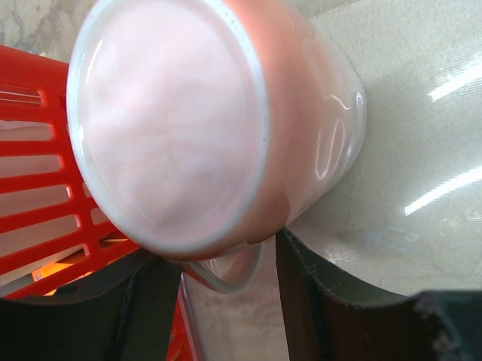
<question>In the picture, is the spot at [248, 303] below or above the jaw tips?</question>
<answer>below</answer>
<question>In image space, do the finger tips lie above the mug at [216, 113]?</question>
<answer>no</answer>
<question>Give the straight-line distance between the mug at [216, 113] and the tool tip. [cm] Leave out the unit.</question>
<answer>8.1</answer>
